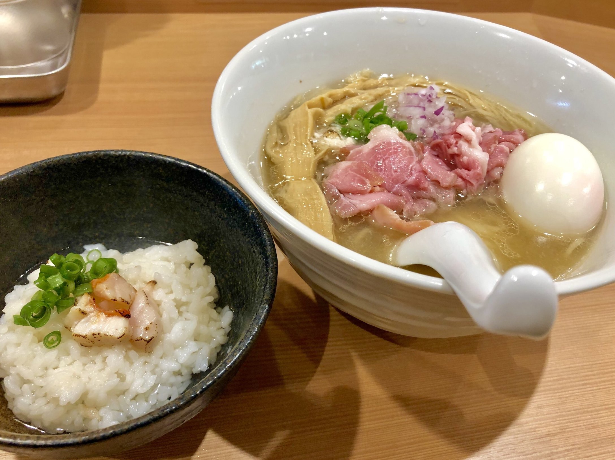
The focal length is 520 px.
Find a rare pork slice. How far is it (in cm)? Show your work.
Location: (416, 172)
Edge pixels: (326, 196), (525, 139)
Size in pixels = sqrt((525 - 326)**2 + (196 - 139)**2) = 207 px
True size ~ 10.4 cm
Depth = focal length * true size / size in pixels = 520 * 10.4 / 207 = 26.1 cm
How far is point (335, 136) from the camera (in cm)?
29.1
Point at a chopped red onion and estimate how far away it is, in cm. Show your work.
Location: (424, 111)
Edge pixels: (398, 97), (451, 126)
Size in pixels = sqrt((451 - 398)**2 + (126 - 97)**2) = 60 px
True size ~ 3.5 cm
Depth = focal length * true size / size in pixels = 520 * 3.5 / 60 = 30.3 cm
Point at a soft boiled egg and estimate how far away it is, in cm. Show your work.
Location: (554, 184)
Edge pixels: (515, 150), (597, 222)
Size in pixels = sqrt((597 - 515)**2 + (222 - 150)**2) = 109 px
True size ~ 5.2 cm
Depth = focal length * true size / size in pixels = 520 * 5.2 / 109 = 24.8 cm
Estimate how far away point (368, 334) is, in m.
0.25
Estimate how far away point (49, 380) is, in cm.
20.4
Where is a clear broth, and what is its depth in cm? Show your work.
Location: (465, 211)
Edge pixels: (261, 166), (586, 252)
Size in pixels = sqrt((586 - 261)**2 + (252 - 166)**2) = 336 px
True size ~ 15.9 cm
Depth = focal length * true size / size in pixels = 520 * 15.9 / 336 = 24.6 cm
